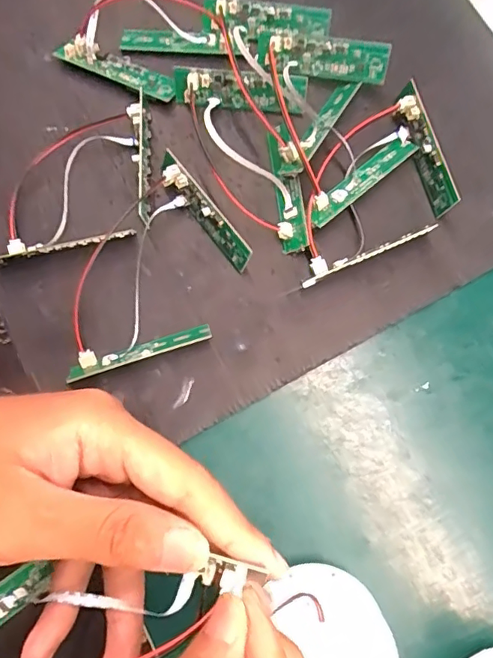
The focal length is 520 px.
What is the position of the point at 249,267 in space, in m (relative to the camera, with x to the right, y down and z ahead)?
(0.002, -0.036, 0.304)

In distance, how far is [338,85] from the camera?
319 millimetres

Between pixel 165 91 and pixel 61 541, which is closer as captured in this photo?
pixel 61 541

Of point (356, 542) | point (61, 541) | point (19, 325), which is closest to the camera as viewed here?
point (61, 541)

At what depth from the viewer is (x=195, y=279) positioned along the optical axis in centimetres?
30.6

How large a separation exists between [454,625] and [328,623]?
8.9 centimetres

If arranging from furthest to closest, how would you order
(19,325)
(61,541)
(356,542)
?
(19,325) → (356,542) → (61,541)

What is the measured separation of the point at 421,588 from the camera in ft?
0.908

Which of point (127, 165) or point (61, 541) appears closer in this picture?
point (61, 541)

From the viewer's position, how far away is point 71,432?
0.561 ft

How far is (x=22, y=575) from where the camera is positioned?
21.9 cm

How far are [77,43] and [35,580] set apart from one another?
301mm

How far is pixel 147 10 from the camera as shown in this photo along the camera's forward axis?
322mm

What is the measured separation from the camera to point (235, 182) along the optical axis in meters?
0.314

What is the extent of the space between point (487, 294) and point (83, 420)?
0.242 metres

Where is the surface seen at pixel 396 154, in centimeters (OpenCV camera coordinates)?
(9.1, -10.5, 31.1)

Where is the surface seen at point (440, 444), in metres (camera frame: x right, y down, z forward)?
(0.109, 0.065, 0.291)

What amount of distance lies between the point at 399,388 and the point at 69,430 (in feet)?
0.636

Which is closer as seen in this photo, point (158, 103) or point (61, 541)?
point (61, 541)

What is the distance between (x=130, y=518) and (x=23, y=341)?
18.2 cm

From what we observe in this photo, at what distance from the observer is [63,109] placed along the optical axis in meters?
0.331

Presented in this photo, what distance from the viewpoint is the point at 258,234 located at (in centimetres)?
30.9

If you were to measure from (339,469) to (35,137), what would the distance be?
276mm
